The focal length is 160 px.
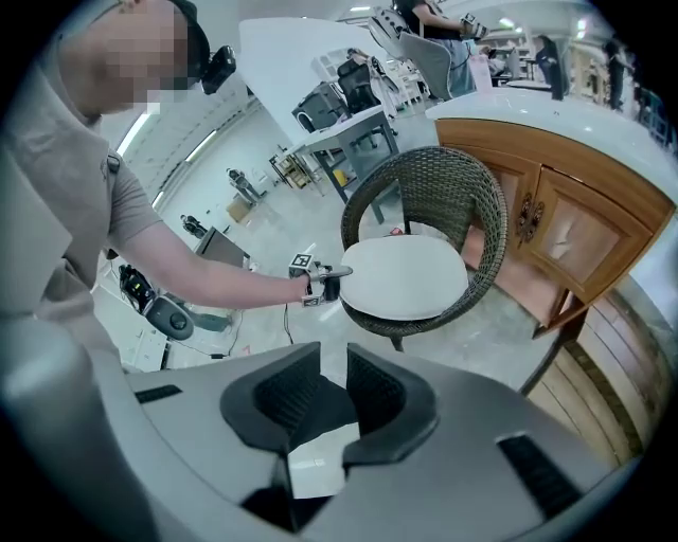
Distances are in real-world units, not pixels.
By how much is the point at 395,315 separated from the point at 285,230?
2.219m

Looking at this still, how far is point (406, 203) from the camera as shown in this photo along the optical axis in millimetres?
555

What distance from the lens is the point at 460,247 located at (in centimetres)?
44.1

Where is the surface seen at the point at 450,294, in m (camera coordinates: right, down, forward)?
(0.322, 0.083, 0.399)

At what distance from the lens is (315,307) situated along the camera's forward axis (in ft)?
3.891

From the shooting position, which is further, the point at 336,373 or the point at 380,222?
the point at 380,222

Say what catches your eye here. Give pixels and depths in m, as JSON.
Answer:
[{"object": "cushion", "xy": [404, 277], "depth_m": 0.500}, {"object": "chair", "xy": [466, 190], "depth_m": 0.327}]

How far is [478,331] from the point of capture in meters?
0.586

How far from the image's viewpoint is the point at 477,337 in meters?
0.577

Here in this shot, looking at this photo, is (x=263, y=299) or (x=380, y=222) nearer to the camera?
(x=263, y=299)

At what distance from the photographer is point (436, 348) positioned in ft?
2.143

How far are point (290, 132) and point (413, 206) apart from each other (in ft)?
9.674

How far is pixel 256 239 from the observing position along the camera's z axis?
2.814m

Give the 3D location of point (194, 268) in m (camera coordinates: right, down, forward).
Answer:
(-0.358, 0.006, 0.322)

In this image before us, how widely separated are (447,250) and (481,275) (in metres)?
0.251

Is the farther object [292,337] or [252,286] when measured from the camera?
[292,337]

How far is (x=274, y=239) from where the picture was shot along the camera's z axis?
2.338 metres

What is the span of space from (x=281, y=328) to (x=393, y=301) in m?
1.074
